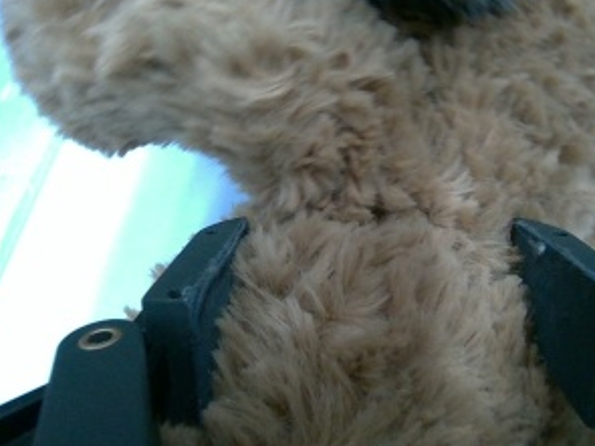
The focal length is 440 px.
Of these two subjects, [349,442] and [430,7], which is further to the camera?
[430,7]

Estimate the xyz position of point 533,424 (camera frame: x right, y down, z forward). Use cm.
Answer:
(4.6, 3.9, 8.1)

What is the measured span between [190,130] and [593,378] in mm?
90

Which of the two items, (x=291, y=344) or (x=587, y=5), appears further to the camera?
(x=587, y=5)

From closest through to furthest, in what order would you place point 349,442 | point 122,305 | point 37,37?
1. point 349,442
2. point 37,37
3. point 122,305

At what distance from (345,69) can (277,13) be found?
0.018 metres

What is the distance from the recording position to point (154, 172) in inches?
9.24

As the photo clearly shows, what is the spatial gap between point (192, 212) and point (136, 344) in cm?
16.0

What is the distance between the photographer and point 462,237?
0.095m

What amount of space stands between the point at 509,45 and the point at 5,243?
24.3 cm

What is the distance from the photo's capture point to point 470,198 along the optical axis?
3.89 inches

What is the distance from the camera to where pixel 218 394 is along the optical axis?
7.9 centimetres

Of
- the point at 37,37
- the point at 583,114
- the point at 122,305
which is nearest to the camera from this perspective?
the point at 37,37

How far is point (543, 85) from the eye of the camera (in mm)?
118

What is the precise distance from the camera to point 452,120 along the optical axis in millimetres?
109

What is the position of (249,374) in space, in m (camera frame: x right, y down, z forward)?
(-0.009, 0.028, 0.081)

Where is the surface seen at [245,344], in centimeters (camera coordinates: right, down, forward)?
(-1.0, 2.3, 8.3)

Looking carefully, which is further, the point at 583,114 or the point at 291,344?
the point at 583,114

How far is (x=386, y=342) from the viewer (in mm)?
83

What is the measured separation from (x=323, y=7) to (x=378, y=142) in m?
0.031

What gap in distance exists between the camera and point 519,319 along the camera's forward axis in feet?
0.290

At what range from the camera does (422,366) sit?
0.268 feet

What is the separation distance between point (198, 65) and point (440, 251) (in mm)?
63
